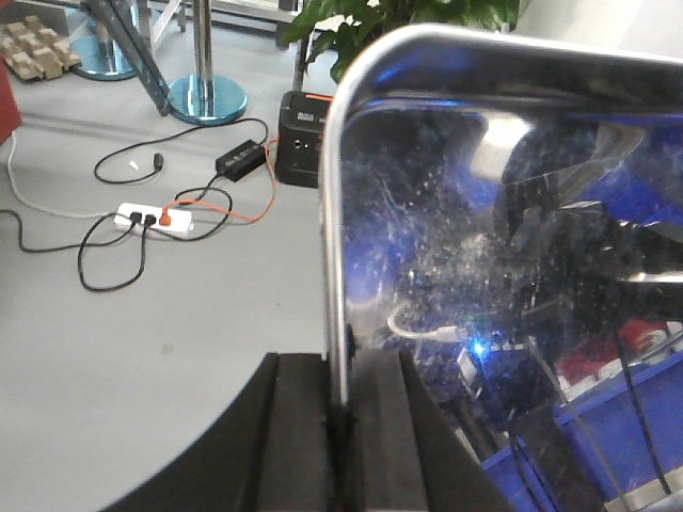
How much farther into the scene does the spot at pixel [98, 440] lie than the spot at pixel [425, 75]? Approximately 3.4 ft.
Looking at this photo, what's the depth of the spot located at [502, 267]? Approximately 0.6 ft.
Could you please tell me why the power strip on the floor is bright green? It's actually white, not green.
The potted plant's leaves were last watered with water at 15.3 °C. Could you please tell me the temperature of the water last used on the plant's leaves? 15.3 °C
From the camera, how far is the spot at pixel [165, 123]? Approximately 6.5 ft.
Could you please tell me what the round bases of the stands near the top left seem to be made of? They seem to be made of shiny, polished metal.
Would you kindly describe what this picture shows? A dark gripper and a large see-through object with a pale rim are in the foreground, above a grey floor with a power strip, tangled cables, metal stand bases and a leafy green plant.
